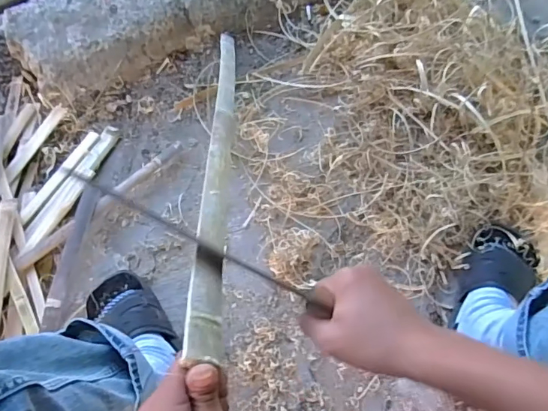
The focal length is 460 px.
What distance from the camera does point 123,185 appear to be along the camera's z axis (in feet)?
2.810

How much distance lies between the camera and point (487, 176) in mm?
797

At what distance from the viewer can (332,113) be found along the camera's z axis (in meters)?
0.907

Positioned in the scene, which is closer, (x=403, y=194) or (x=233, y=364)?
(x=233, y=364)

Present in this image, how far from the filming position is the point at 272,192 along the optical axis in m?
0.850

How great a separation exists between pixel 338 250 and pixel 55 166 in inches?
22.34

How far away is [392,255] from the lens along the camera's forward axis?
78.3 cm

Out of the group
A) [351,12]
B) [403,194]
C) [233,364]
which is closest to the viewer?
[233,364]

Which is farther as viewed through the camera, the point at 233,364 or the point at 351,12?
the point at 351,12

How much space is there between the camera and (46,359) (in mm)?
504

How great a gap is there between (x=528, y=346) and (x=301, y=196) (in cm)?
42.7

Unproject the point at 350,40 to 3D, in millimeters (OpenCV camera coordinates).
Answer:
(154, -334, 923)

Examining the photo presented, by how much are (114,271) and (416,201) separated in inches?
21.21

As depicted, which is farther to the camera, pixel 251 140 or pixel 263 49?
pixel 263 49

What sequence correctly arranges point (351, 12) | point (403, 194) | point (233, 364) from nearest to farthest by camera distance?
point (233, 364) → point (403, 194) → point (351, 12)

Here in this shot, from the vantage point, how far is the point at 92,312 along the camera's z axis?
0.739 meters

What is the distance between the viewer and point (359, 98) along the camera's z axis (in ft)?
2.907

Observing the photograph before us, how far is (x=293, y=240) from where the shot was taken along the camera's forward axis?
795 millimetres

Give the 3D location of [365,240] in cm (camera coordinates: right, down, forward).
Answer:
(16.3, 6.2, 81.6)

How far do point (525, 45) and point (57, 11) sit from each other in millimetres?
956

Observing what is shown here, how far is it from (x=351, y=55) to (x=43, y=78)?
61.7 cm

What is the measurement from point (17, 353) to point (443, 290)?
627 mm

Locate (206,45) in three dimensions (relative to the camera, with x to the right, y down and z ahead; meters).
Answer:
(-0.145, -0.346, 0.985)
